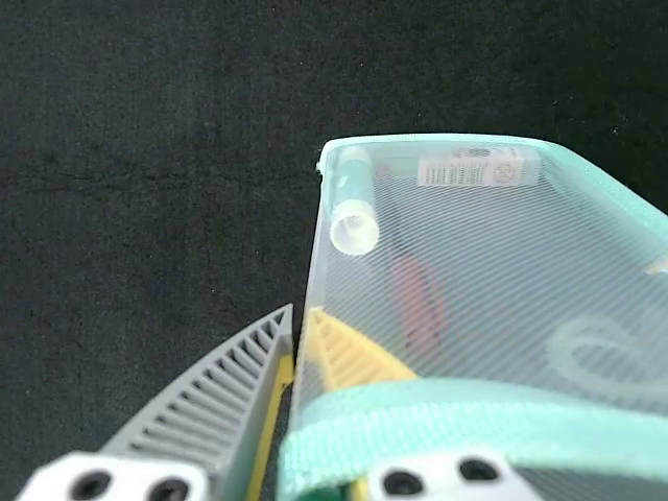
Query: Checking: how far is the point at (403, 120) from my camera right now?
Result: Seen from the camera, the point at (403, 120) lies at a depth of 23.5 centimetres.
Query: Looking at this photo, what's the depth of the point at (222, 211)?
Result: Judging by eye, the point at (222, 211) is 24.2 centimetres from the camera.
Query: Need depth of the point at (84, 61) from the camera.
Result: The point at (84, 61) sits 24.2 centimetres from the camera.
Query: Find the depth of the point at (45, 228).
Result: Along the camera's viewing axis, the point at (45, 228) is 24.8 centimetres out.
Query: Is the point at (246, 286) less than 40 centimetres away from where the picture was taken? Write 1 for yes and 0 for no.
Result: 1
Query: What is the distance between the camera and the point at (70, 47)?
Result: The camera is separated from the point at (70, 47) by 24.2 centimetres.
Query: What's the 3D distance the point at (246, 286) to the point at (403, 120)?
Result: The real-world distance between the point at (246, 286) and the point at (403, 120) is approximately 11.5 centimetres.
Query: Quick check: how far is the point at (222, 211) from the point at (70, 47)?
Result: The distance from the point at (222, 211) to the point at (70, 47) is 11.3 centimetres.
